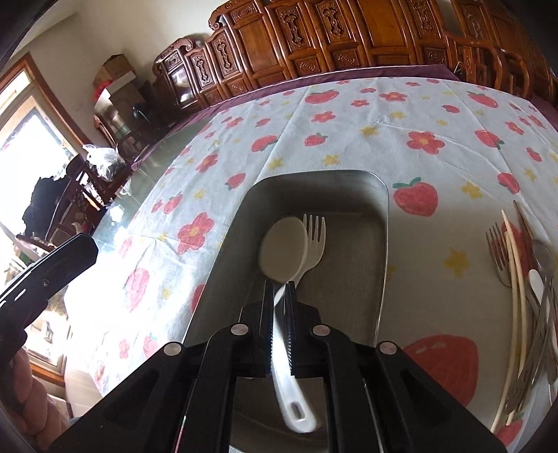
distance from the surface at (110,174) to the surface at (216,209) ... 165.6 cm
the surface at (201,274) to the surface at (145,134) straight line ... 171.4 cm
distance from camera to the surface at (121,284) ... 29.7 cm
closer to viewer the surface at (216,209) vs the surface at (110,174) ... the surface at (216,209)
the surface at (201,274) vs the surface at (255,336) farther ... the surface at (201,274)
